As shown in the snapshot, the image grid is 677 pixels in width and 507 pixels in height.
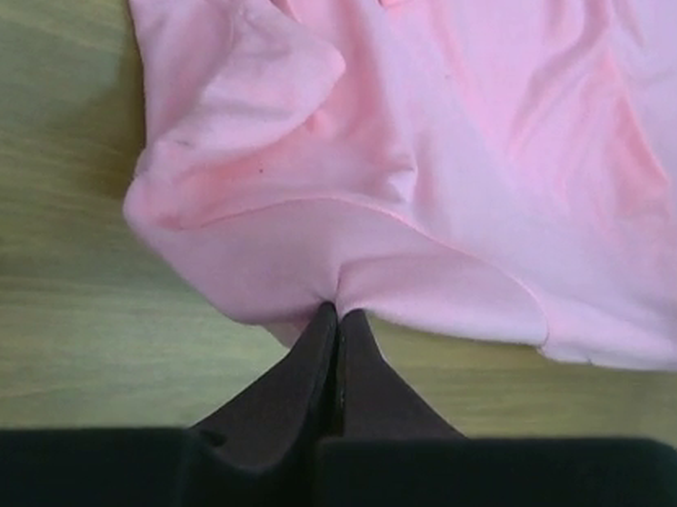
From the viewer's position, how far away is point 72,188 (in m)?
0.257

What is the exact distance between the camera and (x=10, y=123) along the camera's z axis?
24.0cm

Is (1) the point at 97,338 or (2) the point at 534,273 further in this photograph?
(2) the point at 534,273

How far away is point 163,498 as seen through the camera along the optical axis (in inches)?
1.34

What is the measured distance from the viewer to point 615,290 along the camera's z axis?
467 millimetres

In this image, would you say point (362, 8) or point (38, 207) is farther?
point (362, 8)

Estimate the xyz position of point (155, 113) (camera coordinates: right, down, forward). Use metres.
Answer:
(-0.074, -0.057, 0.260)

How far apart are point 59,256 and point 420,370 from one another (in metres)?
0.221

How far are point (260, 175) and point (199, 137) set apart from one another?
0.101ft

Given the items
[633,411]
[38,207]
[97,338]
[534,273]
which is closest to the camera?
[38,207]

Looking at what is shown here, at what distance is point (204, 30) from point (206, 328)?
0.133 m

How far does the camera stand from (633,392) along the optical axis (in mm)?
553

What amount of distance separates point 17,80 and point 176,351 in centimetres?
13.1

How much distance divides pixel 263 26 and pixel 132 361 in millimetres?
155

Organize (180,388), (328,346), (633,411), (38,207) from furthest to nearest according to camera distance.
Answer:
(633,411), (180,388), (38,207), (328,346)

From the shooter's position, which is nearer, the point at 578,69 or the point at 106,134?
the point at 106,134

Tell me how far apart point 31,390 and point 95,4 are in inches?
6.13

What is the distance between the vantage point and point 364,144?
1.002ft

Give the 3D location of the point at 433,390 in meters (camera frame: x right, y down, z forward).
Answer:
(0.060, 0.086, 0.402)

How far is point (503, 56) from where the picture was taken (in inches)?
14.88

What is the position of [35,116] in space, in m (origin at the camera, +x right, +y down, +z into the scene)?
(-0.115, -0.052, 0.244)

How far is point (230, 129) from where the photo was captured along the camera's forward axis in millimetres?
249

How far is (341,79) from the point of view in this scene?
30.2 cm
